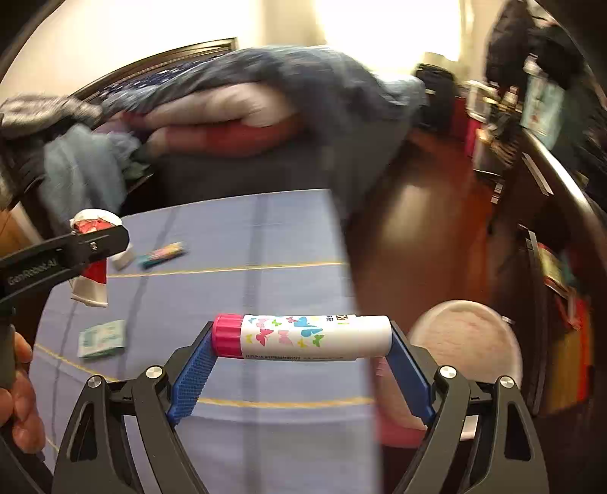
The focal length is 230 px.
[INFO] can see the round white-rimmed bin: Y
